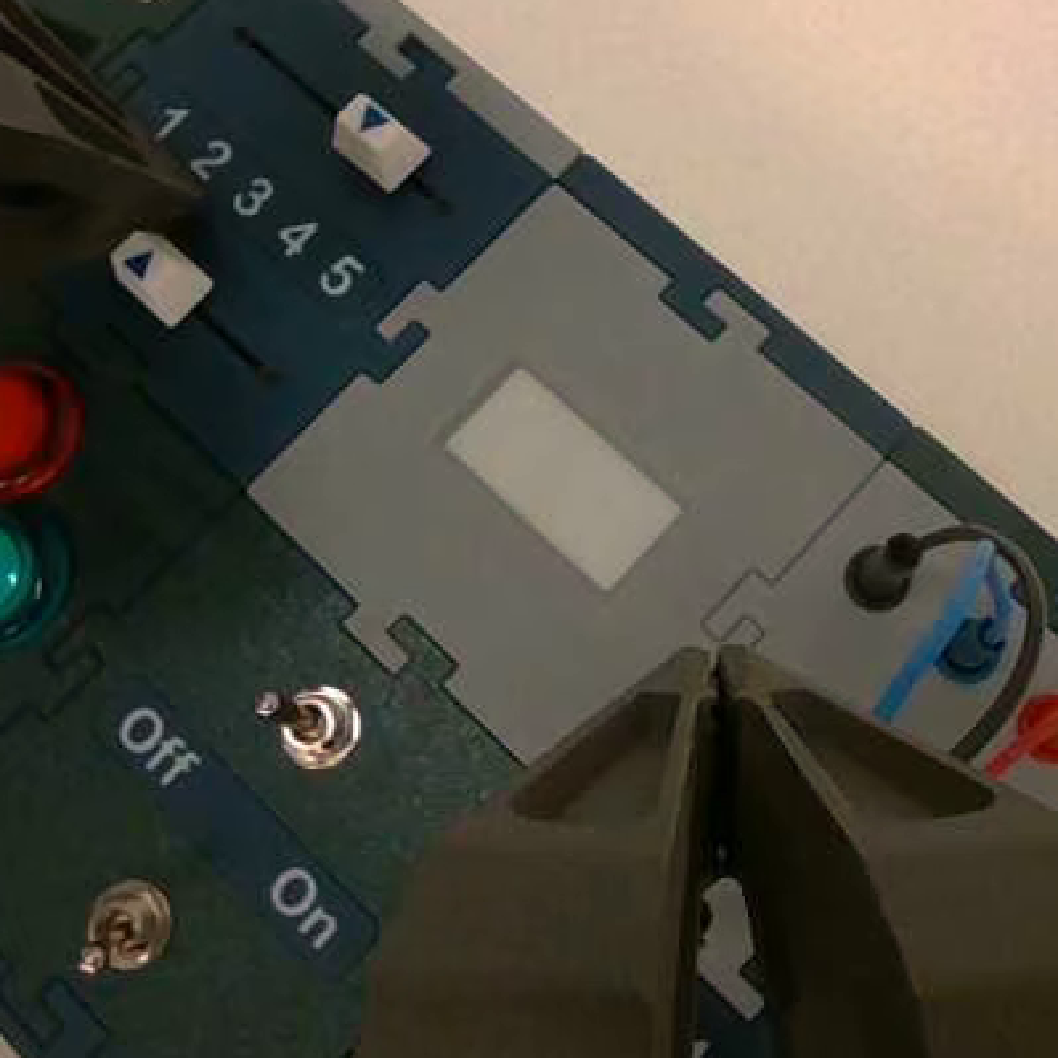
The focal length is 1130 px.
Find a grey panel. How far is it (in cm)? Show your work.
Position in the image: (563, 473)
Opposite edges: (363, 643), (736, 308)
Size in the image = sqrt((736 - 363)^2 + (643 - 308)^2) = 501 px
True size: about 10.9 cm
Depth = focal length * true size / size in the image = 1130 * 10.9 / 501 = 24.6 cm
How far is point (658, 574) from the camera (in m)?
0.240
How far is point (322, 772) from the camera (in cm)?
23.2
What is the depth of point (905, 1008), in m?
0.069
